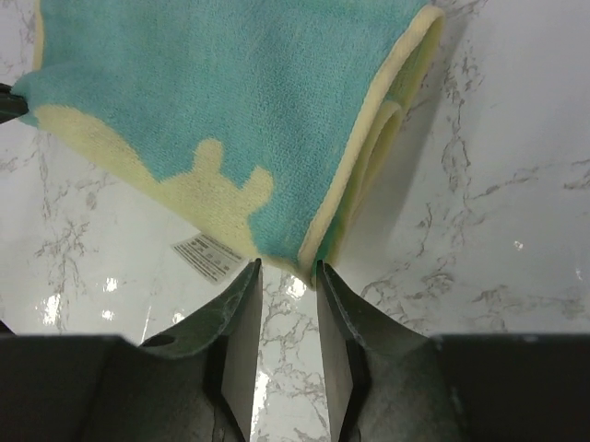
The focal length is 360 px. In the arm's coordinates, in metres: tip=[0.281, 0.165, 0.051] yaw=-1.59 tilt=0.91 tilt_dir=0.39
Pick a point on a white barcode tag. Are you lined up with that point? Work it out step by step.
White barcode tag: at (212, 258)
Spot straight below the gripper: (292, 270)
Error right in the image ≈ -0.048 m
Error up in the image ≈ 0.001 m
Image right, in the arm's axes = (cos(yaw), sin(yaw)) = (cos(-1.59), sin(-1.59)) = (-0.019, -1.000)
Image up, in the arm's axes = (-sin(yaw), cos(yaw)) = (1.000, -0.019)
Move = error right · image right + error up · image up = -0.048 · (-0.019, -1.000) + 0.001 · (1.000, -0.019) = (0.002, 0.048) m
Target = tip + move = (0.281, 0.165) + (0.002, 0.048) = (0.283, 0.213) m
Distance to move = √(0.002² + 0.048²) = 0.048 m
Lined up (within 0.02 m)? 0.048 ≥ 0.02, so no
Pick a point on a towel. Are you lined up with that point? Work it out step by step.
Towel: at (251, 114)
Spot straight below the gripper: (292, 270)
Error right in the image ≈ -0.021 m
Error up in the image ≈ 0.068 m
Image right, in the arm's axes = (cos(yaw), sin(yaw)) = (cos(-1.59), sin(-1.59)) = (-0.019, -1.000)
Image up, in the arm's axes = (-sin(yaw), cos(yaw)) = (1.000, -0.019)
Move = error right · image right + error up · image up = -0.021 · (-0.019, -1.000) + 0.068 · (1.000, -0.019) = (0.068, 0.020) m
Target = tip + move = (0.281, 0.165) + (0.068, 0.020) = (0.349, 0.185) m
Distance to move = √(0.068² + 0.020²) = 0.071 m
Lined up (within 0.02 m)? 0.071 ≥ 0.02, so no
